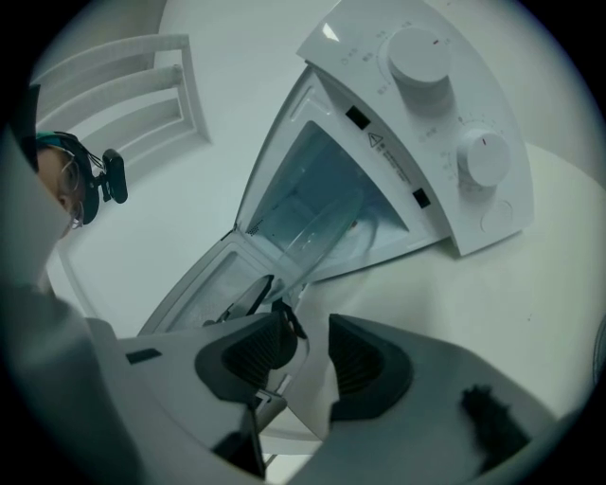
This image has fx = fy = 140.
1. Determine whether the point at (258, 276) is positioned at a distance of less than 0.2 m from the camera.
No
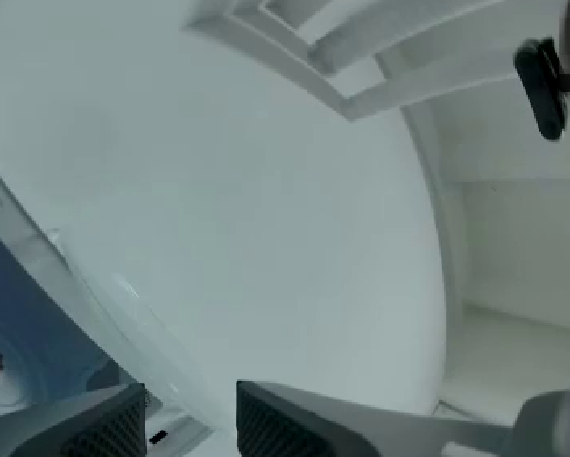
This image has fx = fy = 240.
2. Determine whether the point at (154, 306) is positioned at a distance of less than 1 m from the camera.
Yes
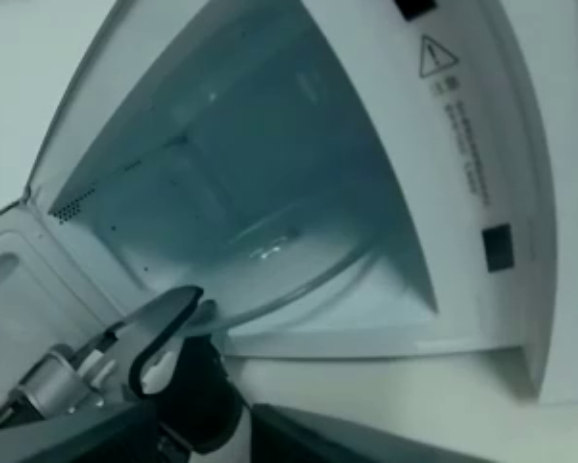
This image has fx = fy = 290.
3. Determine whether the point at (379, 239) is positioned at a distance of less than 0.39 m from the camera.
Yes
